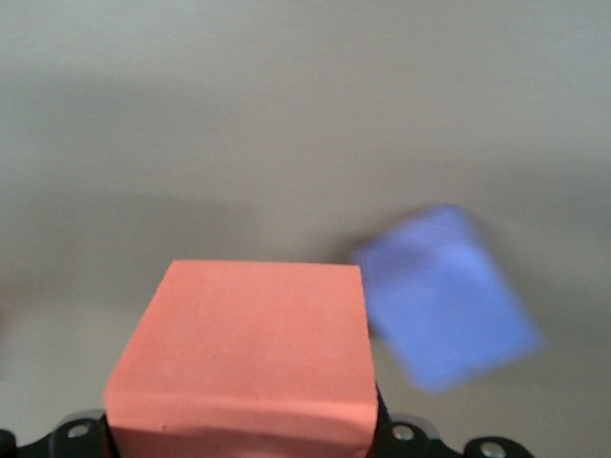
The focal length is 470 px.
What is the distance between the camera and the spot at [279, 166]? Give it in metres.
I'd say 0.265 metres.

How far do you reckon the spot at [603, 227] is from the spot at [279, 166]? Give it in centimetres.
The distance is about 17.7 centimetres.

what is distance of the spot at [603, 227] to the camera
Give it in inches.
The camera is 10.1 inches from the spot at [603, 227].

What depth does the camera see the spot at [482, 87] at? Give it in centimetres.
Estimated at 24.2 centimetres.

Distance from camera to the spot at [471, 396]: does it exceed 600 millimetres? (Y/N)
N

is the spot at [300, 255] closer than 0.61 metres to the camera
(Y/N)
Y

